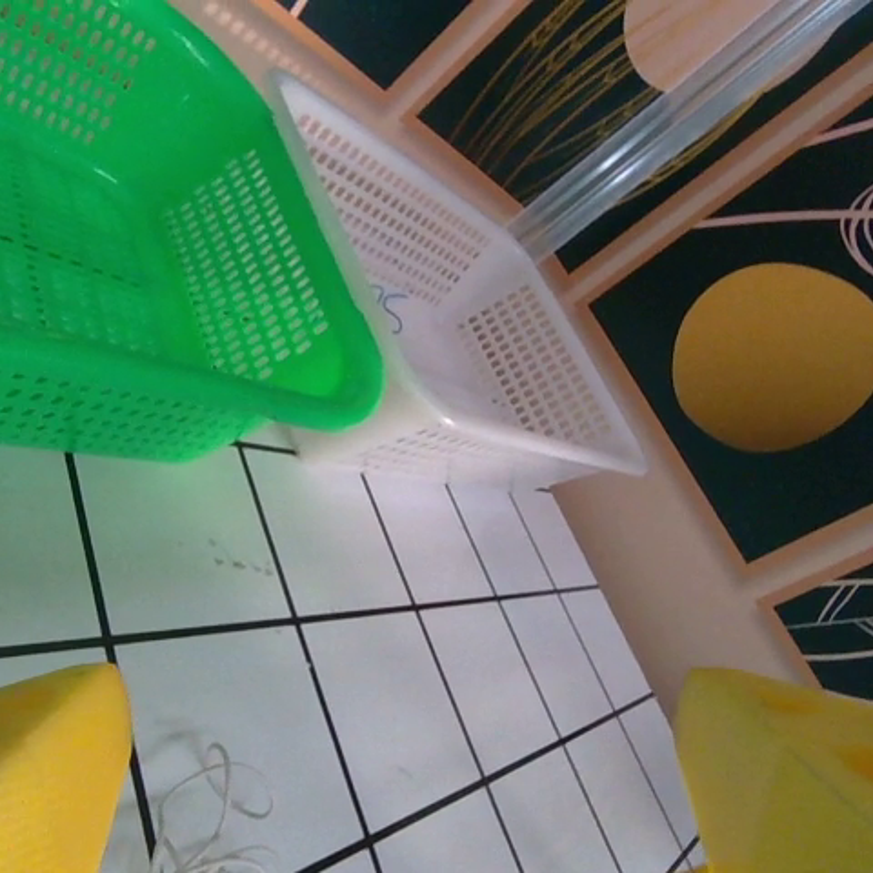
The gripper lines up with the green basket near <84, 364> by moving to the left.
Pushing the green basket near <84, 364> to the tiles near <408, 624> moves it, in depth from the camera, farther
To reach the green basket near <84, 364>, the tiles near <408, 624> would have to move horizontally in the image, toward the left.
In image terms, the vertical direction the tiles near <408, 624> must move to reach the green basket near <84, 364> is up.
